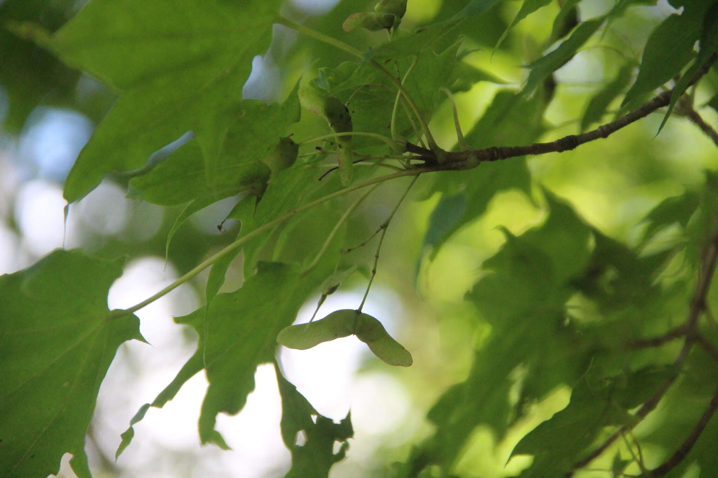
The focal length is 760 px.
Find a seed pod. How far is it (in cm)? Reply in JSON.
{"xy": [347, 329], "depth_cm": 24.1}
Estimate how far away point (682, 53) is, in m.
0.23
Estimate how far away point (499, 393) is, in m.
0.36
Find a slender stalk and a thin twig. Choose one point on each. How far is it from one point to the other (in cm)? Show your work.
Slender stalk: pixel (262, 230), depth ≈ 25.1 cm
Thin twig: pixel (382, 239), depth ≈ 25.4 cm
Gap in the image plane ≈ 4.0 cm
Depth gap = 25.4 − 25.1 = 0.3 cm
Straight-line distance = √(gap in the image plane² + depth gap²) = √(4.0² + 0.3²) = 4.0 cm
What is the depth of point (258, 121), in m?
0.23
